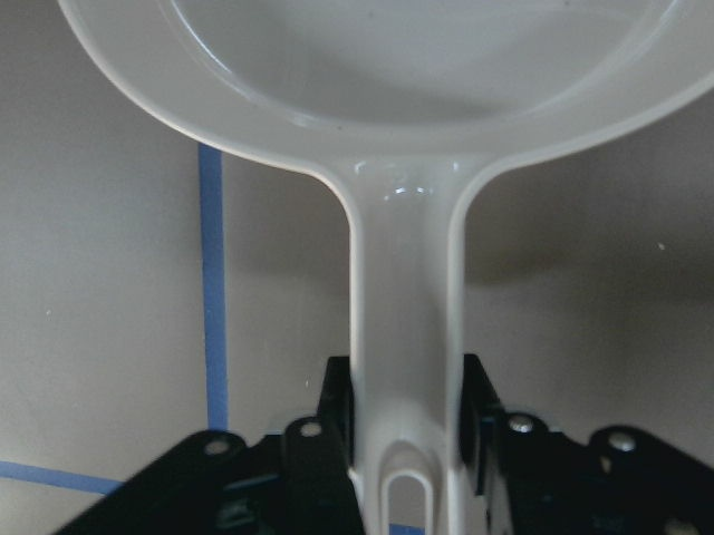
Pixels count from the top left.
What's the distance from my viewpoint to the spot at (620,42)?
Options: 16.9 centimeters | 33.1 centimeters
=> 16.9 centimeters
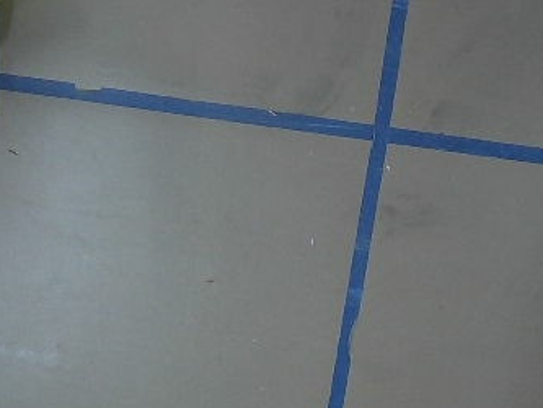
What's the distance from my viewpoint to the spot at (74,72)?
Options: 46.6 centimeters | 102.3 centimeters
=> 46.6 centimeters
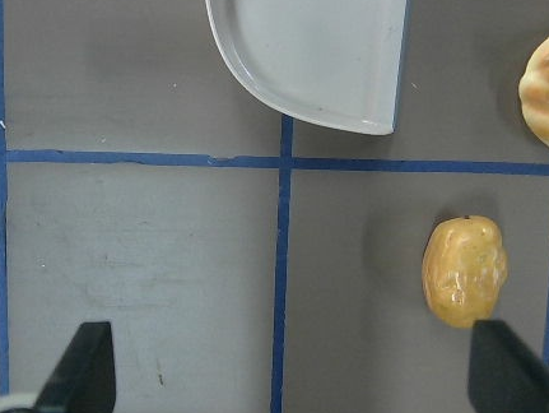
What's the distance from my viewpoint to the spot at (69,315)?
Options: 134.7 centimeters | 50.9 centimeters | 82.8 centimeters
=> 50.9 centimeters
